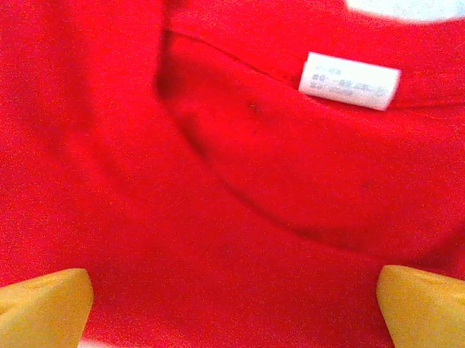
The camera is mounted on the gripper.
- For a two-finger grasp, how wide is the little white tag located at 350,80?
- 1.4 cm
- How long is the little white tag located at 350,80 please?
- 3.1 cm
- what is distance of the little white tag located at 350,80 to the camera
- 9.5 cm
